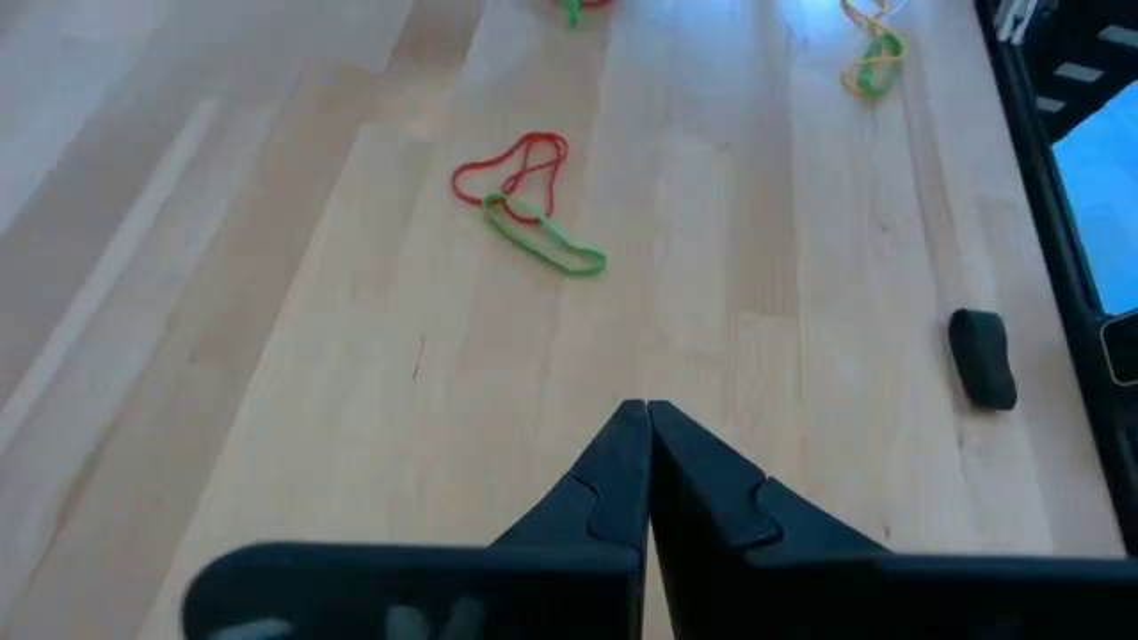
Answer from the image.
### Estimate the physical length of the small black block at [978, 336] from the picture.
[A] 5.9 centimetres
[B] 12.5 centimetres
[C] 2.7 centimetres
A

### what depth is the small black block at [978, 336] at
[A] 33.8 centimetres
[B] 61.6 centimetres
[C] 112.3 centimetres
A

